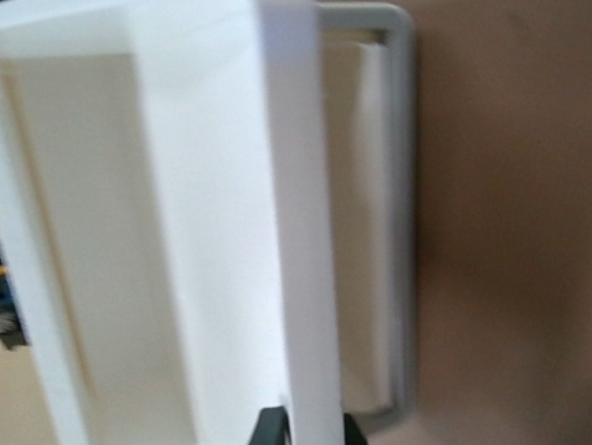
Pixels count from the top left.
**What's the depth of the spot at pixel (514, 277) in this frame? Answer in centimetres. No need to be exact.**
Approximately 26 centimeters.

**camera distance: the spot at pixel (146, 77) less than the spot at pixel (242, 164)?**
No

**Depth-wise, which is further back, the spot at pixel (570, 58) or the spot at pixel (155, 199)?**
It would be the spot at pixel (155, 199).

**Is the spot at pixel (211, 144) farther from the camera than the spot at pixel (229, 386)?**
No

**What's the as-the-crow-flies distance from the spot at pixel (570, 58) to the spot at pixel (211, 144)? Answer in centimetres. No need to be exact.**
The distance is about 16 centimeters.

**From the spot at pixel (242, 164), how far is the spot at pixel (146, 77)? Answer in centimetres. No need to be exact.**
My estimate is 10 centimeters.

